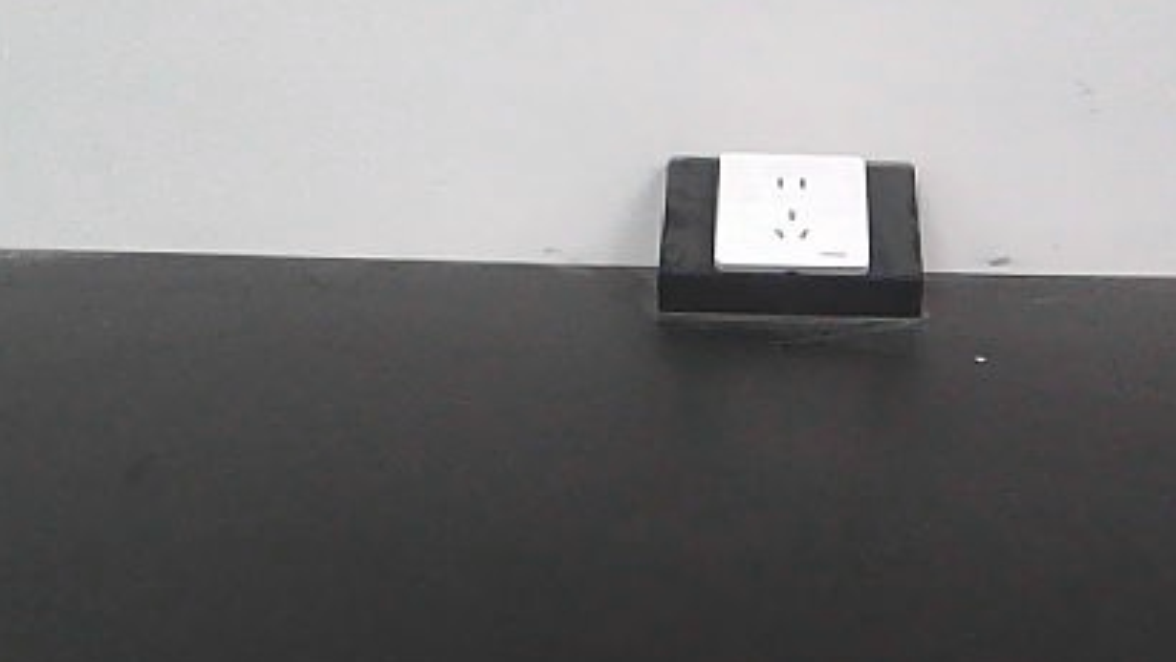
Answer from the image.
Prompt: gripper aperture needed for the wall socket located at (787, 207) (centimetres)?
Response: Close to 8.6 centimeters.

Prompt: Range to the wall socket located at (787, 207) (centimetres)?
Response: Roughly 80.5 centimeters.

